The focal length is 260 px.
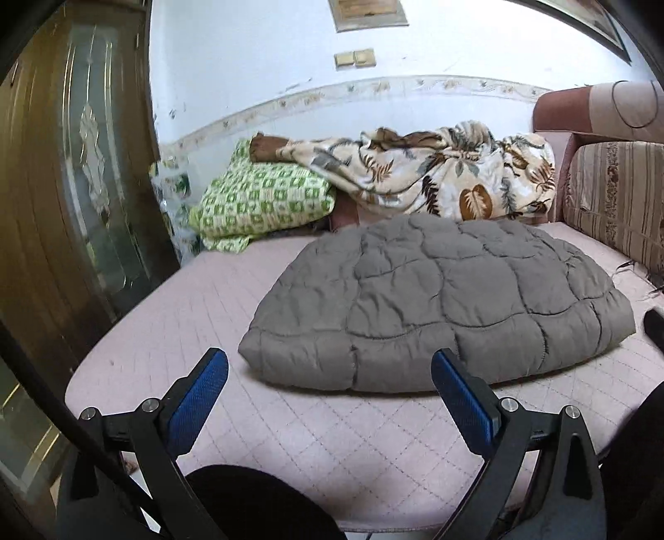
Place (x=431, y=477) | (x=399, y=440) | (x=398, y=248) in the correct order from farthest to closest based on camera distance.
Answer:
(x=398, y=248)
(x=399, y=440)
(x=431, y=477)

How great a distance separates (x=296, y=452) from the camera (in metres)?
0.204

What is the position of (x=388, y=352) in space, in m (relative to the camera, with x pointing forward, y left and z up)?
(0.218, -0.052, -0.067)

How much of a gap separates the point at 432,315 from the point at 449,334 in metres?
0.025

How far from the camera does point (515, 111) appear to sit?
73.5 cm

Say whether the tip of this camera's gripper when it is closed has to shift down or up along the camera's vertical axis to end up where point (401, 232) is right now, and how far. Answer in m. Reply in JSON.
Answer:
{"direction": "up", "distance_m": 0.104}

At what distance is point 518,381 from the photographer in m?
0.209

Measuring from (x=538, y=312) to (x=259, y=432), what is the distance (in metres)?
0.319

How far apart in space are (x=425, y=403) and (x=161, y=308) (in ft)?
1.992

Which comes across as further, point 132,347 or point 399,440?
point 132,347

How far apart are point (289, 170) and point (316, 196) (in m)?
0.144

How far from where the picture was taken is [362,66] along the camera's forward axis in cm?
79.1

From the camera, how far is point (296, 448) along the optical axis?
0.681ft

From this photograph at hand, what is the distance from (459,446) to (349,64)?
3.998 ft

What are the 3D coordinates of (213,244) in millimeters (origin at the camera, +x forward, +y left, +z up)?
(839, 416, 118)

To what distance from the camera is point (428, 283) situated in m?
0.252

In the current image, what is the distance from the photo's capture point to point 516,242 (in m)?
0.297

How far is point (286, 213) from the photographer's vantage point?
29.06 inches

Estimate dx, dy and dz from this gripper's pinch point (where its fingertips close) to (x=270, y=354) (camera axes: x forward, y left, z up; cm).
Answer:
(11.6, 6.0, -4.4)

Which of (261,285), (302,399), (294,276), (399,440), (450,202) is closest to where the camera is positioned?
(399,440)

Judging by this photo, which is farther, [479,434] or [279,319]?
[279,319]

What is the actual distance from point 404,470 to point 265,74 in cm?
132.4

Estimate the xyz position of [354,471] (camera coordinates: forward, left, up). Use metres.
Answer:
(0.179, -0.021, -0.173)

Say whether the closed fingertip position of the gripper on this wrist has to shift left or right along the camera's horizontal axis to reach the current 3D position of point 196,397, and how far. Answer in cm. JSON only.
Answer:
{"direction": "left", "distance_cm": 4.9}

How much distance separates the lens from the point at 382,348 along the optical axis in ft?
0.726

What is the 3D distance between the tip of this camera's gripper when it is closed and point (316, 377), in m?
0.122
